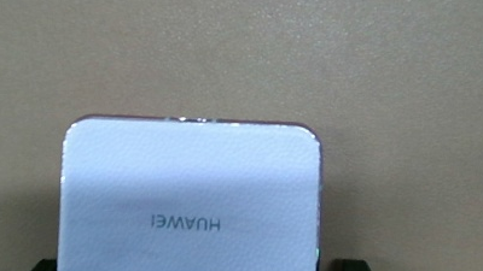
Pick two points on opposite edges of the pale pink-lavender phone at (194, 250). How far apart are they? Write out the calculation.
Physical size ≈ 7.1 cm
Edge pixels: (59, 246), (318, 255)
Size in pixels = √((318 − 59)² + (255 − 246)²) = 259 px
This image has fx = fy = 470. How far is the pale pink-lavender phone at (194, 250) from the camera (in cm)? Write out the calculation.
Depth = focal length × physical size / size in pixels = 470 × 7.1 / 259 = 12.9 cm
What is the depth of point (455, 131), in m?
0.145
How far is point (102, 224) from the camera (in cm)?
12.7
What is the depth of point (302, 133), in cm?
12.8
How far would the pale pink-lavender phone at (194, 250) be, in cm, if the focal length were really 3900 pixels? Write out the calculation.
Depth = focal length × physical size / size in pixels = 3900 × 7.1 / 259 = 106.9 cm
